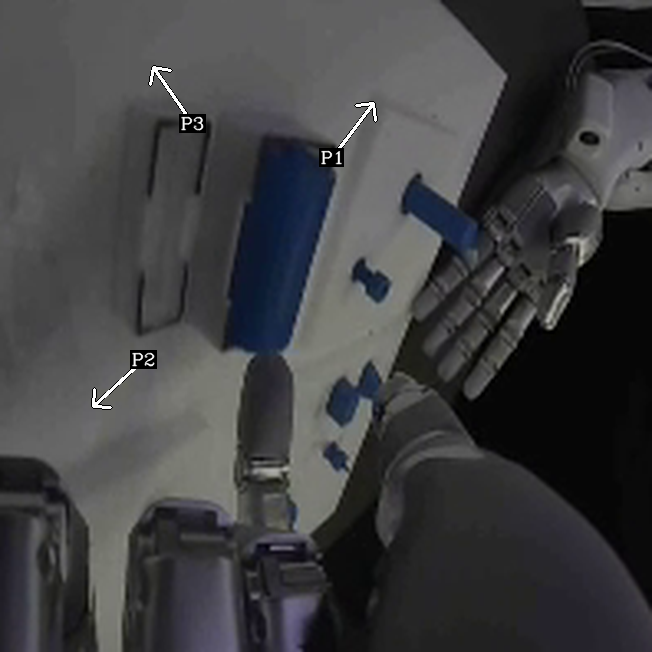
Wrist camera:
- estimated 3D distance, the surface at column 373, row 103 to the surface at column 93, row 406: 0.161 metres.
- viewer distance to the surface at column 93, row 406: 0.150 metres.
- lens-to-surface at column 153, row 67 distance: 0.119 metres.
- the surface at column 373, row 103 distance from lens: 0.208 metres.
